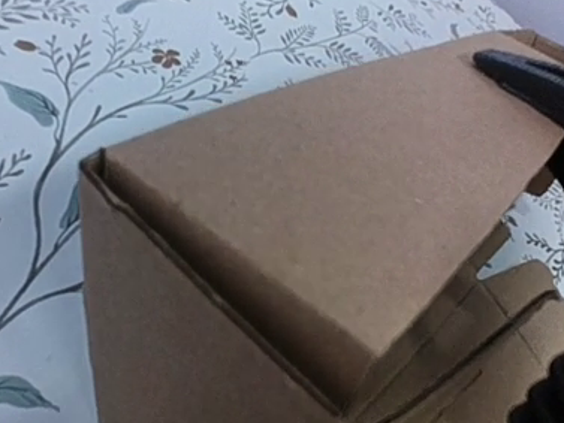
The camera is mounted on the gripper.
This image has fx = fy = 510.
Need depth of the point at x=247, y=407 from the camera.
Estimated at 6.7 centimeters.
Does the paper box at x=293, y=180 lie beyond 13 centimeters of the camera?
no
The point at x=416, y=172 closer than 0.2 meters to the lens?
yes
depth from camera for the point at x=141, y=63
Maybe 20.8 centimeters.
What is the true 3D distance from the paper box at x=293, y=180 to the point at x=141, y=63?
Straight line: 15.9 centimeters.
